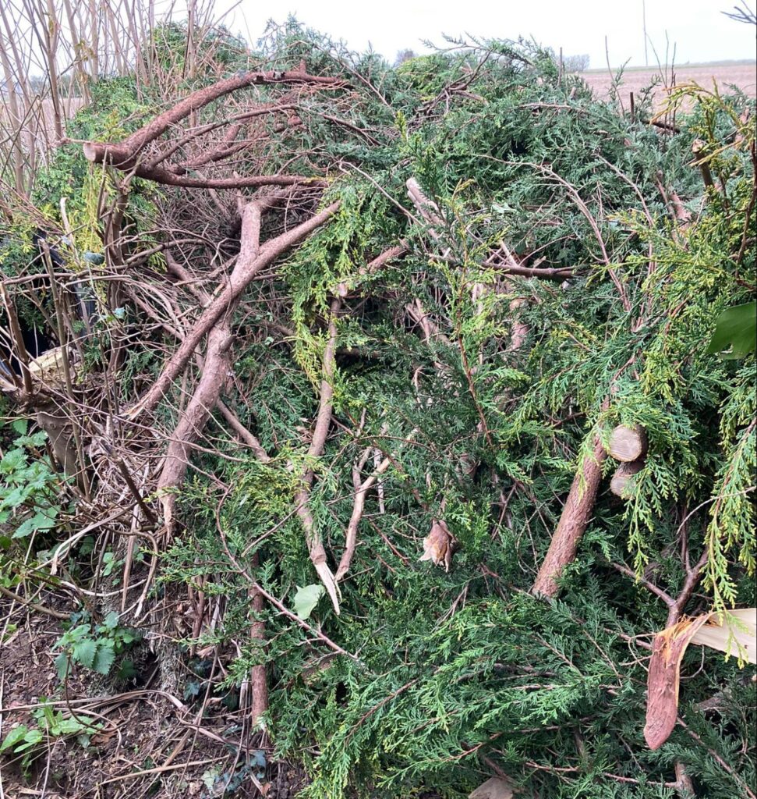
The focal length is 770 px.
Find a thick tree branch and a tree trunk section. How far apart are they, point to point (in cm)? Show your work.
Thick tree branch: pixel (229, 293), depth: about 196.2 cm
Tree trunk section: pixel (571, 523), depth: about 144.3 cm
Difference in the image plane: about 89.2 cm
Depth difference = 196.2 - 144.3 = 51.9 cm
Total distance = sqrt(difference in the image plane^2 + depth difference^2) = sqrt(89.2^2 + 51.9^2) = 103.2 cm
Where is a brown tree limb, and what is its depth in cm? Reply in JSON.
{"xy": [316, 453], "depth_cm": 184.0}
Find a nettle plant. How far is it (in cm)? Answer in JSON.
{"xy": [96, 646], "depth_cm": 182.4}
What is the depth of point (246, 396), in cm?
202.6
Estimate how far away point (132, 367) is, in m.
2.143
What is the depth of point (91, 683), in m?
1.887
